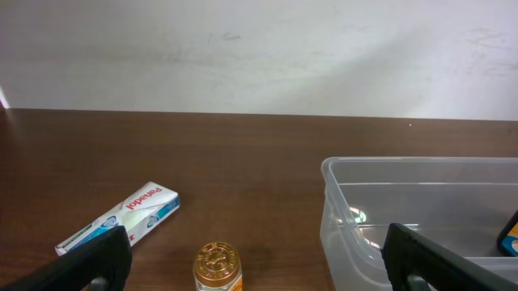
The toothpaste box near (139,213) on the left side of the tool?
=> yep
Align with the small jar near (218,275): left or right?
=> left
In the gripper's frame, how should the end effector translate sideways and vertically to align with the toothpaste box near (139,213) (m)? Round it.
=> left: 0.14, down: 0.13
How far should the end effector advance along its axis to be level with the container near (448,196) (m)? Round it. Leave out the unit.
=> 0.18
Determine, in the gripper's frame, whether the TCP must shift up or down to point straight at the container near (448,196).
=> down
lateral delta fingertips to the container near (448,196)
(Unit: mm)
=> right: 227
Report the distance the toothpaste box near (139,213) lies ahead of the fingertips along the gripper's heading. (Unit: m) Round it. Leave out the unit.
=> 0.16
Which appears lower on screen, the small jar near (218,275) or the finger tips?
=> the small jar near (218,275)
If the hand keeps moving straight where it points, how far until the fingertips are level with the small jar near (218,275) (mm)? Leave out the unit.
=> 75
